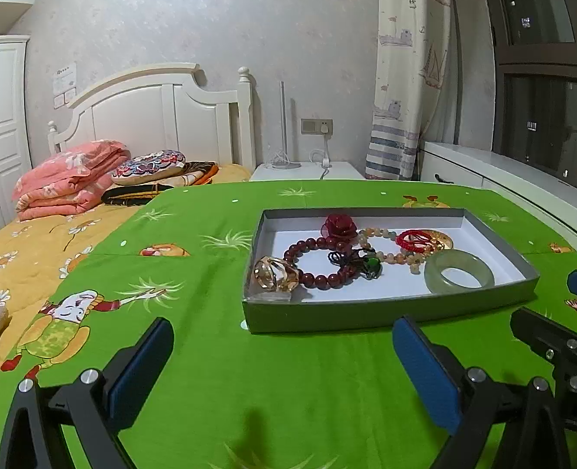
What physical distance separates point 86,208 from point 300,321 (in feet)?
4.30

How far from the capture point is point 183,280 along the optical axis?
25.7 centimetres

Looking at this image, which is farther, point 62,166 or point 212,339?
point 62,166

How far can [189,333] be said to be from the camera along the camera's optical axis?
0.19 metres

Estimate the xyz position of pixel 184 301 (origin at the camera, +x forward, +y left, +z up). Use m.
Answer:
(0.227, 0.096, -0.061)

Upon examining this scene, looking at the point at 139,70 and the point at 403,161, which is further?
the point at 139,70

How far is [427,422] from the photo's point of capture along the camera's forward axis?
0.12 metres

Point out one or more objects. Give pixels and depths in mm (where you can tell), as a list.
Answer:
- green pendant (371, 265): 255 mm
- dark red bead bracelet (315, 263)
- green cloth (241, 385): 154 mm
- pale jade bangle (458, 277)
- amber clip (276, 274): 226 mm
- yellow quilt (3, 259)

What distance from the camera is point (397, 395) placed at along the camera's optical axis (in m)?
0.14

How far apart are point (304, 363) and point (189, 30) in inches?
67.05

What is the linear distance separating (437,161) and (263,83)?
0.99 m

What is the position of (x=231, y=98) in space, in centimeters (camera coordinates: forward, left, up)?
(129.0, 30.0, 73.5)

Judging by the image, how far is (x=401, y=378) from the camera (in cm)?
15.0

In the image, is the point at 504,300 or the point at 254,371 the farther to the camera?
the point at 504,300

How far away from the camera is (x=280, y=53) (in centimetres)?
122.2

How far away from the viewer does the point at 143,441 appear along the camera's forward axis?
0.11 meters

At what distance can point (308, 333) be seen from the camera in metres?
0.19

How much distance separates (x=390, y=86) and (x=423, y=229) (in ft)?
3.27
